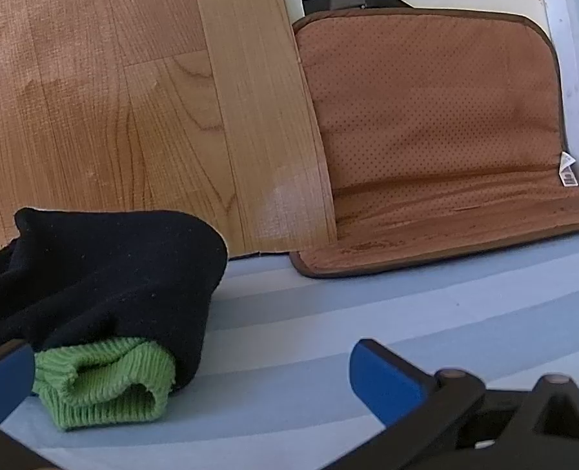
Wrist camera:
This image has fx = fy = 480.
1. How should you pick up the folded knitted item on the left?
Pinch a thick fold of the fabric gently and lift slowly so it doesn't unroll.
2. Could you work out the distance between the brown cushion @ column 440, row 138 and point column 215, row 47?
26.4 cm
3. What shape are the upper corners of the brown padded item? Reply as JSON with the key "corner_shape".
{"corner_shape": "rounded"}
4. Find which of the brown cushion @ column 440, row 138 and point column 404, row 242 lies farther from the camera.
The brown cushion @ column 440, row 138
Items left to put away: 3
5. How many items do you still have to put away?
I still have 3 items to put away.
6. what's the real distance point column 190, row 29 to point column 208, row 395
37.5 cm
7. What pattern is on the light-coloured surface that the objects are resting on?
Blue and pale stripes
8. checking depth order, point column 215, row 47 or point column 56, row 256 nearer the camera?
Point column 56, row 256
